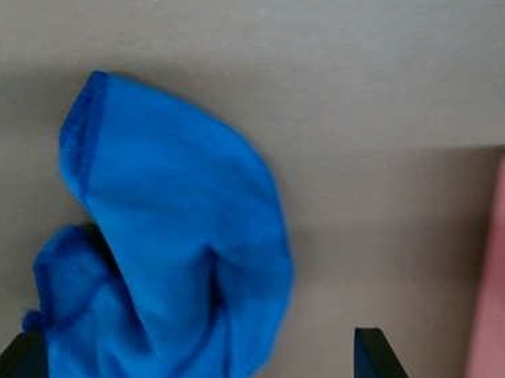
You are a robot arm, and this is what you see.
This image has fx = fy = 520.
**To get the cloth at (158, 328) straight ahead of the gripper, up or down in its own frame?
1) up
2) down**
2

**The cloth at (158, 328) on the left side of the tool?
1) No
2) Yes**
2

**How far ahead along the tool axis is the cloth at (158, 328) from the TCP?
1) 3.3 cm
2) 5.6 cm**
2

